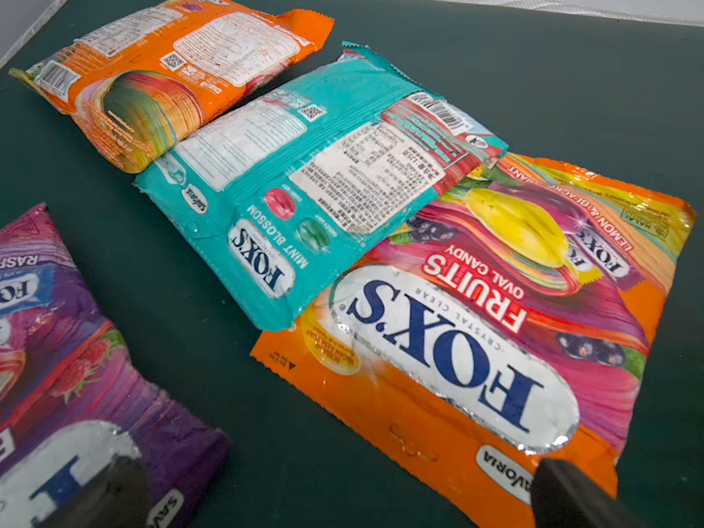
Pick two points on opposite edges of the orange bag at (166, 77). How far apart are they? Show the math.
Real size ≈ 16.3 cm
Edge pixels: (75, 120), (308, 11)
Size in pixels = sqrt((308 - 75)^2 + (120 - 11)^2) = 257 px
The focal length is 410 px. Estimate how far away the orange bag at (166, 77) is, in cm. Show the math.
Depth = focal length * real size / size in pixels = 410 * 16.3 / 257 = 26.0 cm
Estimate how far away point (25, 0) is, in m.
0.332
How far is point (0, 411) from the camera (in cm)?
12.6
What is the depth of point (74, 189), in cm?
22.0
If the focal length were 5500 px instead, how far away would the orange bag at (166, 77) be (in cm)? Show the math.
Depth = focal length * real size / size in pixels = 5500 * 16.3 / 257 = 348.8 cm
